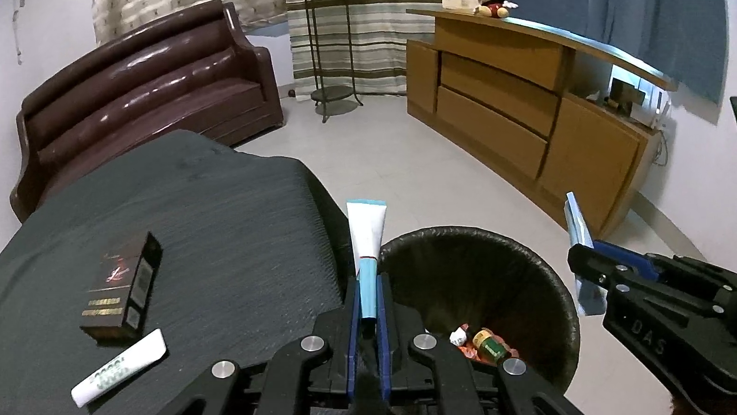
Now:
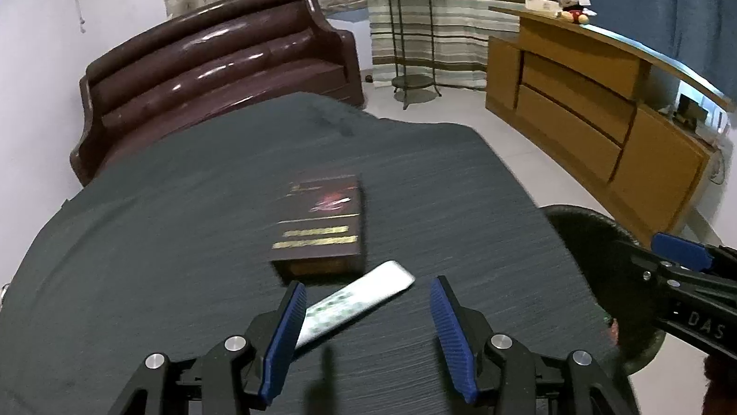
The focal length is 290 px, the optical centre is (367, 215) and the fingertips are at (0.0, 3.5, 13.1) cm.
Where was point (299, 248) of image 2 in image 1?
[93, 317]
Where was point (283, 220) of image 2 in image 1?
[90, 289]
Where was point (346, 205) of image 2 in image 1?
[126, 275]
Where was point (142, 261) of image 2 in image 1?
[33, 315]
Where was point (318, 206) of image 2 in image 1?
[112, 275]
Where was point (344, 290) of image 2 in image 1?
[120, 355]
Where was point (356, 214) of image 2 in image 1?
[129, 285]
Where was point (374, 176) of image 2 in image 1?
[190, 227]
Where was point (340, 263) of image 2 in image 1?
[118, 331]
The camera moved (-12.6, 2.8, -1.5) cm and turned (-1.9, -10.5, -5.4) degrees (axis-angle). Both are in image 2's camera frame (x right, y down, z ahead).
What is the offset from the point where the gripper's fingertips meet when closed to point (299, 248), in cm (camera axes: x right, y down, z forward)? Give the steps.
Match in image 1: (93, 317)
Lens distortion: too large to triangulate
Estimated depth ≈ 16.8 cm
Right of the camera = (x − centre x) × depth / focal length = (299 − 367) × 16.8 / 290 = -3.9 cm
Down from the camera = (y − centre y) × depth / focal length = (248 − 215) × 16.8 / 290 = 1.9 cm
Offset = (right, down, depth) − fingertips = (-3.9, 1.9, 16.8) − (0.0, 3.5, 13.1) = (-3.9, -1.6, 3.7) cm
Between the fingers? no
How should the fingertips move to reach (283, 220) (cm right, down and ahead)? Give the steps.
Match in image 1: (90, 289)
Lens distortion: too large to triangulate
Estimated depth ≈ 18.9 cm
Right of the camera = (x − centre x) × depth / focal length = (283 − 367) × 18.9 / 290 = -5.5 cm
Down from the camera = (y − centre y) × depth / focal length = (220 − 215) × 18.9 / 290 = 0.3 cm
Offset = (right, down, depth) − fingertips = (-5.5, 0.3, 18.9) − (0.0, 3.5, 13.1) = (-5.5, -3.2, 5.8) cm
Between the fingers? no
